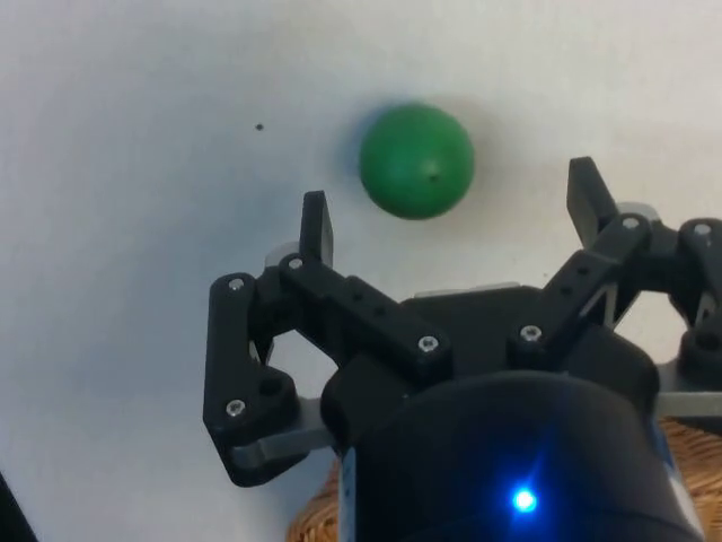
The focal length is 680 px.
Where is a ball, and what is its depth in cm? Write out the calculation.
Pixel: (416, 162)
Endpoints: (416, 103), (416, 219)
Apparent size = 219 - 103 = 116 px
True size ≈ 4.2 cm
Distance from the camera = focal length · true size / apparent size = 680 · 4.2 / 116 = 24.6 cm
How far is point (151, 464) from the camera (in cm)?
41.2
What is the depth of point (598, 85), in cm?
26.6
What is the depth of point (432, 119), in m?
0.245
